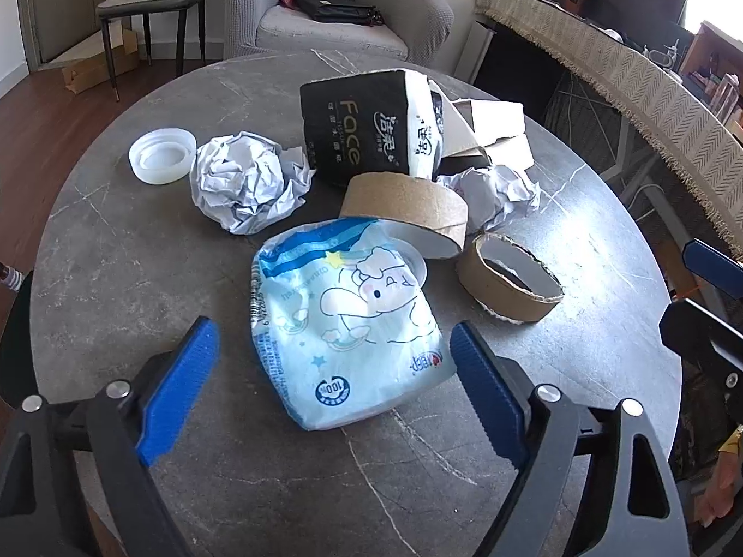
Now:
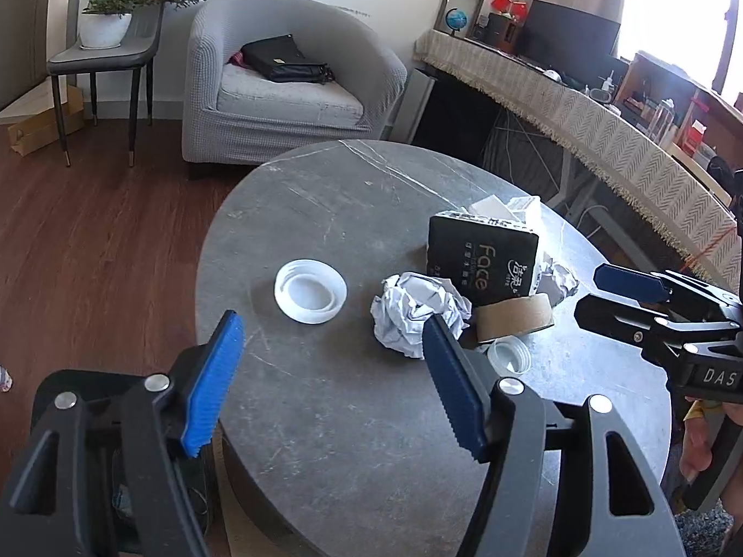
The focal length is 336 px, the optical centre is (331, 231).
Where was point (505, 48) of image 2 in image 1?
[571, 9]
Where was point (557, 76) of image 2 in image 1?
[617, 36]
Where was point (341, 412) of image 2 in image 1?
[123, 264]
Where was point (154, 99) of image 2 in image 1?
[206, 41]
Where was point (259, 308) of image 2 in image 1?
[119, 168]
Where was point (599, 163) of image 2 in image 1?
[654, 131]
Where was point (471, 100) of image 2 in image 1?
[532, 57]
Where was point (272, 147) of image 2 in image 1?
hidden
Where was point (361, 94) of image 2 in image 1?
[406, 36]
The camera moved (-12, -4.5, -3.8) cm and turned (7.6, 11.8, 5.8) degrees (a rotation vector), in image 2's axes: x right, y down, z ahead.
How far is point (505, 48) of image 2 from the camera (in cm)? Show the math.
In image 1: (571, 9)
Lens distortion: too large to triangulate
Estimated depth ≈ 141.9 cm
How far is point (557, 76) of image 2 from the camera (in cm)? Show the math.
In image 1: (617, 36)
Lens distortion: too large to triangulate
Estimated depth ≈ 92.4 cm
